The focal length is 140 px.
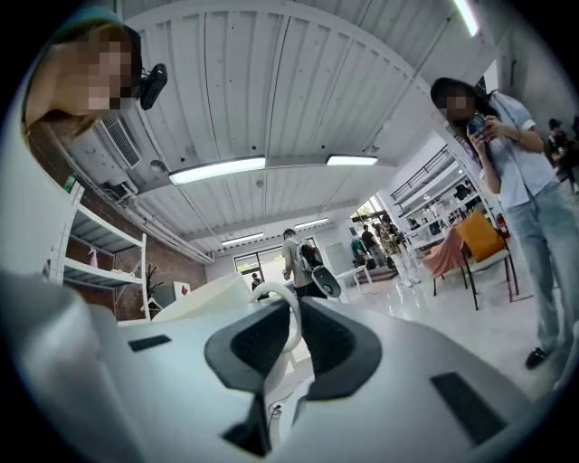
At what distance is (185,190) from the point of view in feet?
6.467

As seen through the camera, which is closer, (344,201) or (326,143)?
(326,143)

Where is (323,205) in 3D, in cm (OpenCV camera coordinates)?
(97.1, -82.3, 444.3)

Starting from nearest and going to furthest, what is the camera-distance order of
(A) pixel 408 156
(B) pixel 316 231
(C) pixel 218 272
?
1. (A) pixel 408 156
2. (C) pixel 218 272
3. (B) pixel 316 231

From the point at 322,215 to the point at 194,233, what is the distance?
408.6 cm

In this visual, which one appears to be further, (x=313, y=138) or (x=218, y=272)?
(x=218, y=272)

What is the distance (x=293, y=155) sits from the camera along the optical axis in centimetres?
219.2

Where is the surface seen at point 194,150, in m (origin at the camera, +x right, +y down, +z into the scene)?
(-1.361, -1.088, 1.457)

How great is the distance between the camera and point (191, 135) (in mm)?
1259

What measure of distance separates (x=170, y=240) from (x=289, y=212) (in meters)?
3.227

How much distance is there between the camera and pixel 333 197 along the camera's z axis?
13.264 ft

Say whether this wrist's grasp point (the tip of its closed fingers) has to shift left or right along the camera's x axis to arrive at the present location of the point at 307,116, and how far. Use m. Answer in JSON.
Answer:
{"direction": "right", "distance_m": 0.187}

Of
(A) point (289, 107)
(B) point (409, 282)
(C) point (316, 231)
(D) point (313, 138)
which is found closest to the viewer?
(A) point (289, 107)

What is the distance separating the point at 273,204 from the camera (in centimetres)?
345.2

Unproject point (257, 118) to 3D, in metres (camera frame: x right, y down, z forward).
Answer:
(-0.466, -1.427, 1.414)

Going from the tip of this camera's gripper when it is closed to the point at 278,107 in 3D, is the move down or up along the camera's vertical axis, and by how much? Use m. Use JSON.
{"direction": "up", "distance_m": 1.592}

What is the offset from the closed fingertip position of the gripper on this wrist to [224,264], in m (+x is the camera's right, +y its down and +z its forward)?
(-2.600, 1.229, 4.634)

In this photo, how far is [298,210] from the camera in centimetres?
417.5

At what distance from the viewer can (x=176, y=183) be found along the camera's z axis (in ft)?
4.471

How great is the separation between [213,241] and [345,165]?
4409 mm

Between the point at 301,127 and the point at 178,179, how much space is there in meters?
1.817

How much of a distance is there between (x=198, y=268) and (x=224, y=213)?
2.618 m

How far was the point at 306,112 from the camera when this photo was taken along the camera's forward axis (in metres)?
1.522

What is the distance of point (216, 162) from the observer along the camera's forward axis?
1.430 meters

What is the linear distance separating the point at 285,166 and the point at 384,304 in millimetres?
3115

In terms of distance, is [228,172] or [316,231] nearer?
[228,172]

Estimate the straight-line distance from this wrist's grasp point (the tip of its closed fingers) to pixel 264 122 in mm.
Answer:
2068
